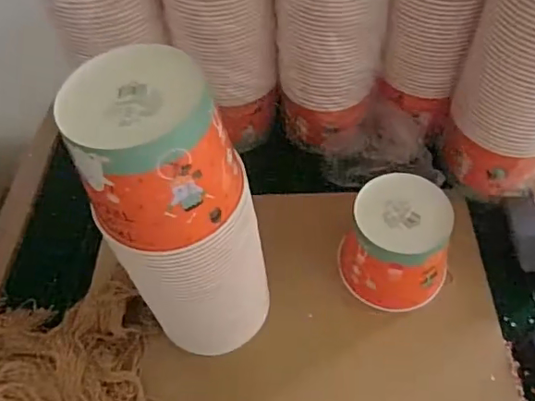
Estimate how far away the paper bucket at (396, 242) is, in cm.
72.5
